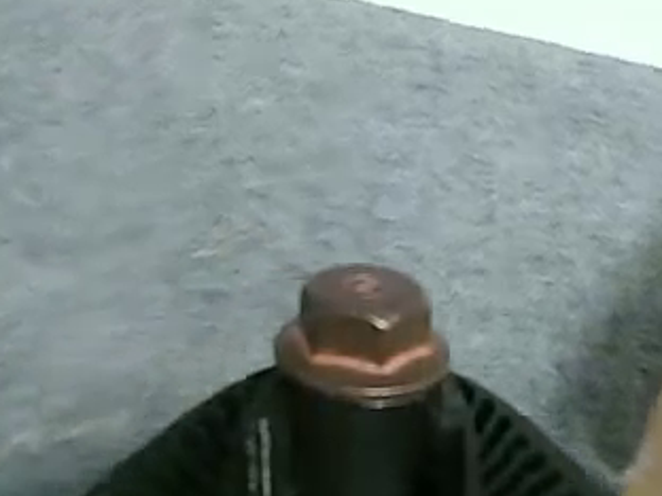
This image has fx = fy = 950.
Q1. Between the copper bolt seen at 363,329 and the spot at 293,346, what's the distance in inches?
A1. 0.5 inches

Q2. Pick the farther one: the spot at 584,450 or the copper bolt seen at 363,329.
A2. the spot at 584,450

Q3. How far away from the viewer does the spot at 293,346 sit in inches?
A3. 4.5 inches

